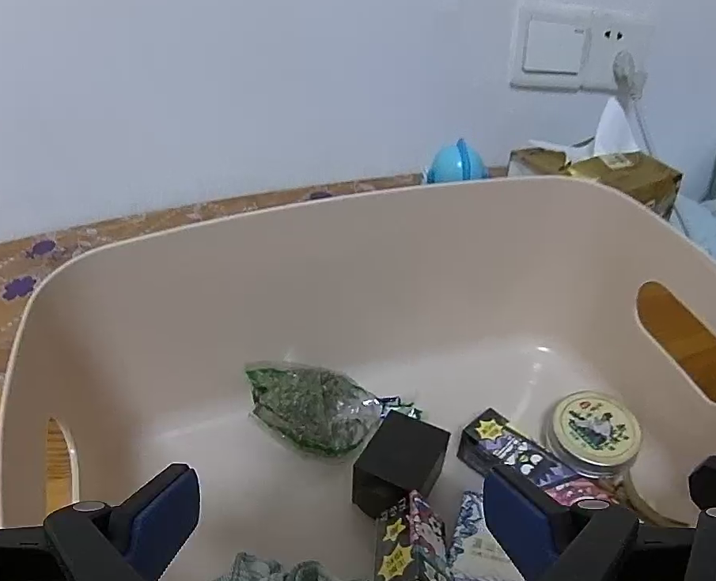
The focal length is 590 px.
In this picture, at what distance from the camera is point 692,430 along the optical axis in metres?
0.258

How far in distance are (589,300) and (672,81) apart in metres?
0.437

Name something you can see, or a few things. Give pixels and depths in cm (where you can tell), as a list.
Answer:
- beige plastic basket (423,228): 29.4 cm
- blue-white packet (475,551): 22.7 cm
- yellow lid (594,428): 28.5 cm
- purple patterned box (511,452)
- green foil packet (312,405): 28.5 cm
- black cube (397,463): 25.4 cm

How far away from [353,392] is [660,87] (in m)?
0.541

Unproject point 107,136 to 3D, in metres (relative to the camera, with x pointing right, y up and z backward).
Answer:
(-0.207, 0.132, -0.450)

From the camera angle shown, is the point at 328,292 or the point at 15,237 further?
the point at 15,237

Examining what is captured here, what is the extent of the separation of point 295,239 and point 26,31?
307mm

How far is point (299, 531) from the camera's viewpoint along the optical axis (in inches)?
10.17

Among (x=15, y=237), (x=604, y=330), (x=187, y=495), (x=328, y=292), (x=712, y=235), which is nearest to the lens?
(x=187, y=495)

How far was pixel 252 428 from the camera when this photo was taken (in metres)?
0.305

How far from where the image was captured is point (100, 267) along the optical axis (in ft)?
0.781

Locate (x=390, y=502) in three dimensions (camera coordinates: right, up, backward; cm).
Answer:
(1.5, -9.4, -25.1)

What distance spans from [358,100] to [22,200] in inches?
12.15

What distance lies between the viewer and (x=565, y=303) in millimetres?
335

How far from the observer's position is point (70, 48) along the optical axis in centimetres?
39.6

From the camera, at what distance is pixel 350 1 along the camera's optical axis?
44.9 cm

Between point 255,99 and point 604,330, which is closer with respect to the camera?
point 604,330

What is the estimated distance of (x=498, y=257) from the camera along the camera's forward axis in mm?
319
